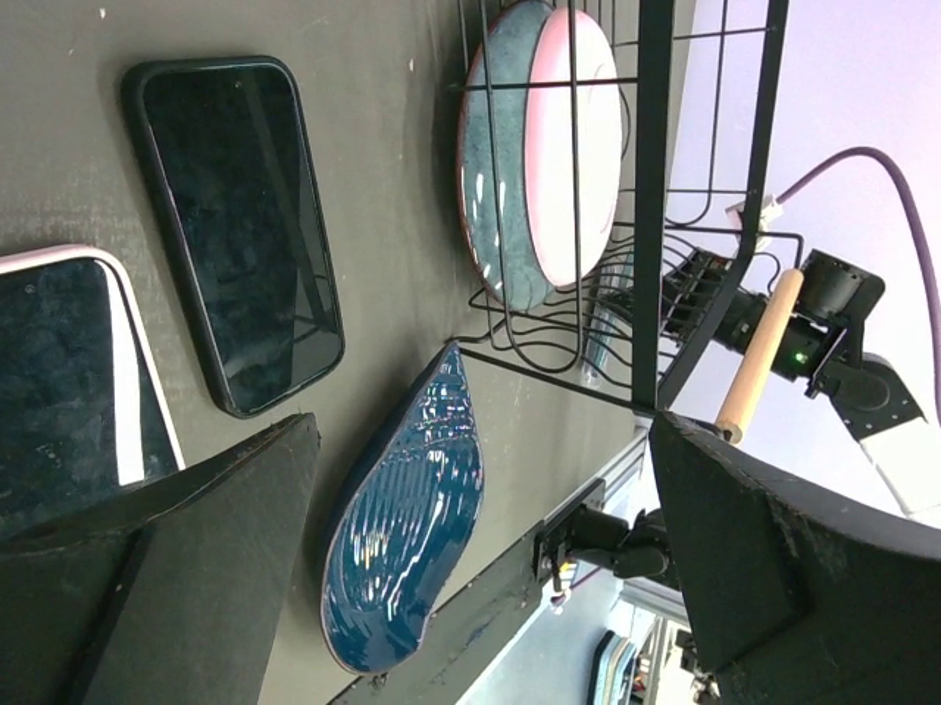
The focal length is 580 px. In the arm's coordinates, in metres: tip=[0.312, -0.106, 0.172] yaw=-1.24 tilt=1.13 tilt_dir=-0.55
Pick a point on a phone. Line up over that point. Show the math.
Phone: pixel (213, 125)
Going straight down, the gripper lands at: (153, 349)
Offset right in the picture ~ 0.028 m
Offset up in the picture ~ 0.087 m
Picture right, in the arm's axes = (cos(yaw), sin(yaw)) = (cos(-1.24), sin(-1.24)) = (0.325, -0.946)
Picture up, in the arm's axes = (-sin(yaw), cos(yaw)) = (0.946, 0.325)
Move = offset right * picture right + offset up * picture up = 0.028 * (0.325, -0.946) + 0.087 * (0.946, 0.325) = (0.091, 0.002) m
Target = tip + move = (0.312, -0.106) + (0.091, 0.002) = (0.403, -0.104) m
Length of the move = sqrt(0.091**2 + 0.002**2) = 0.091 m
Lined up to begin with (within 0.02 m)? 0.091 >= 0.02, so no
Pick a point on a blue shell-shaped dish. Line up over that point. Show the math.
Blue shell-shaped dish: pixel (413, 492)
Going straight down, the gripper lands at: (153, 349)
Offset right in the picture ~ 0.144 m
Offset up in the picture ~ -0.126 m
Picture right, in the arm's axes = (cos(yaw), sin(yaw)) = (cos(-1.24), sin(-1.24)) = (0.325, -0.946)
Picture up, in the arm's axes = (-sin(yaw), cos(yaw)) = (0.946, 0.325)
Move = offset right * picture right + offset up * picture up = 0.144 * (0.325, -0.946) + (-0.126) * (0.946, 0.325) = (-0.072, -0.177) m
Target = tip + move = (0.312, -0.106) + (-0.072, -0.177) = (0.240, -0.283) m
Length of the move = sqrt((-0.072)**2 + (-0.177)**2) = 0.191 m
Lined up to begin with (within 0.02 m)? 0.191 >= 0.02, so no
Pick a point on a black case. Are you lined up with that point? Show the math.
Black case: pixel (138, 74)
Going straight down, the gripper lands at: (153, 349)
Offset right in the picture ~ 0.001 m
Offset up in the picture ~ 0.102 m
Picture right, in the arm's axes = (cos(yaw), sin(yaw)) = (cos(-1.24), sin(-1.24)) = (0.325, -0.946)
Picture up, in the arm's axes = (-sin(yaw), cos(yaw)) = (0.946, 0.325)
Move = offset right * picture right + offset up * picture up = 0.001 * (0.325, -0.946) + 0.102 * (0.946, 0.325) = (0.097, 0.032) m
Target = tip + move = (0.312, -0.106) + (0.097, 0.032) = (0.409, -0.074) m
Length of the move = sqrt(0.097**2 + 0.032**2) = 0.102 m
Lined up (within 0.02 m)? 0.102 >= 0.02, so no
